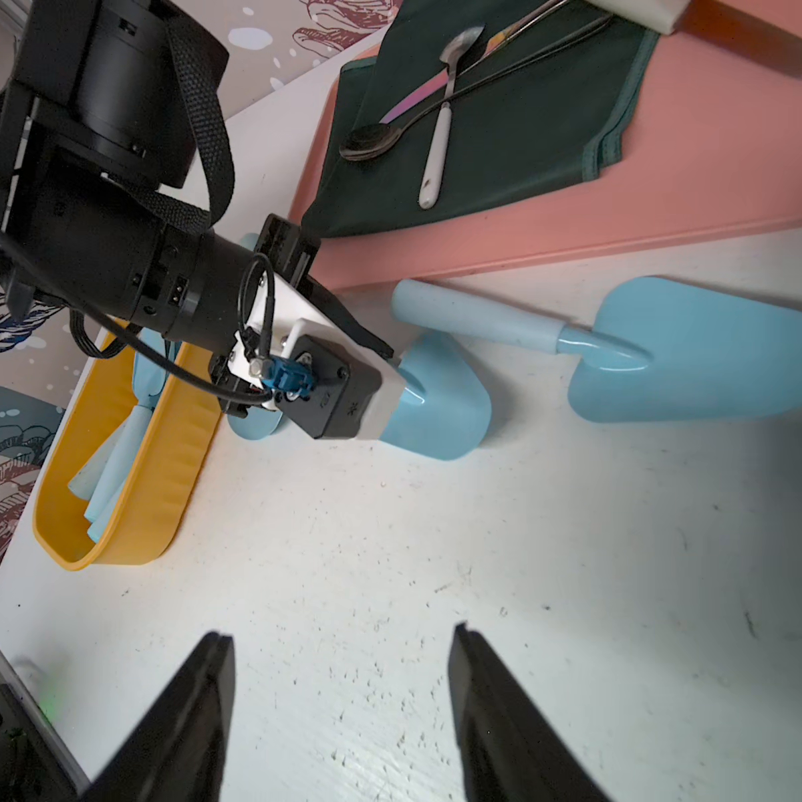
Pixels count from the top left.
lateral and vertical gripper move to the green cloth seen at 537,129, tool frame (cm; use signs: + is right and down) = 12.9, -10.2
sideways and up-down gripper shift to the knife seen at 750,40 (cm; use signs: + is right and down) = 21.6, -13.9
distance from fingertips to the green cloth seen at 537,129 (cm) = 32.3
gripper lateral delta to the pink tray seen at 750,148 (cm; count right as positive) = 20.1
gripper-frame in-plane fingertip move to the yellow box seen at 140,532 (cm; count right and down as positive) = -15.7, 16.1
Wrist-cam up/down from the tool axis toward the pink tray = up
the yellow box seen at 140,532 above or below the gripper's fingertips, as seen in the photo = above
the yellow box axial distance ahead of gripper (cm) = 20.9
